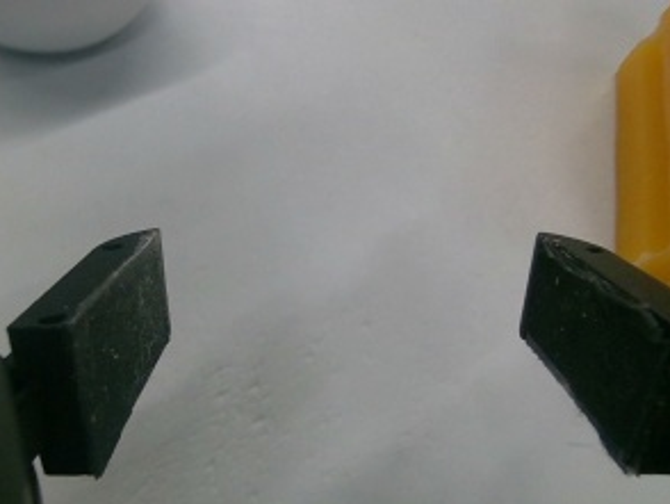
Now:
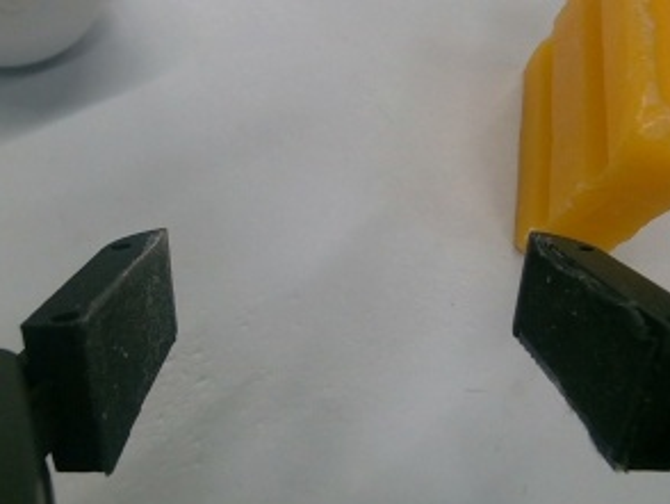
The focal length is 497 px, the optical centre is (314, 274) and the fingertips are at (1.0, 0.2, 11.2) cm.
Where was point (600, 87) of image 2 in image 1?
out of view
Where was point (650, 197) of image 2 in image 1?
out of view
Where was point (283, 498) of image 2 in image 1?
out of view
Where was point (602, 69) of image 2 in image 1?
out of view
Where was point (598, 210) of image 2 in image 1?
out of view
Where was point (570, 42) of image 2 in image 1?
out of view
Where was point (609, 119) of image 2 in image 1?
out of view
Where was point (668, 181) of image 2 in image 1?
out of view
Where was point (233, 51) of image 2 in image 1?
[292, 43]
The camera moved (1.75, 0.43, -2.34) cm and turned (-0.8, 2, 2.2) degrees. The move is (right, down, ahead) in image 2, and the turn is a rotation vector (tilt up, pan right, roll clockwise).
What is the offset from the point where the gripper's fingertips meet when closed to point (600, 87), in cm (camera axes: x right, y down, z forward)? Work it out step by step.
Match in image 1: out of view, so can't triangulate
Depth: about 15.9 cm
Right of the camera = (x - centre x) * depth / focal length = (600 - 314) * 15.9 / 497 = 9.1 cm
Down from the camera = (y - centre y) * depth / focal length = (87 - 274) * 15.9 / 497 = -6.0 cm
From the fingertips = (right, down, depth) - fingertips = (9.1, -6.0, 15.9) - (1.0, 0.2, 11.2) = (8.1, -6.2, 4.7) cm
Between the fingers? no
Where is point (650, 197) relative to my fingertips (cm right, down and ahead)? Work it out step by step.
Match in image 1: out of view, so can't triangulate
Depth: about 14.3 cm
Right of the camera = (x - centre x) * depth / focal length = (650 - 314) * 14.3 / 497 = 9.7 cm
Down from the camera = (y - centre y) * depth / focal length = (197 - 274) * 14.3 / 497 = -2.2 cm
From the fingertips = (right, down, depth) - fingertips = (9.7, -2.2, 14.3) - (1.0, 0.2, 11.2) = (8.7, -2.4, 3.1) cm
Between the fingers? no
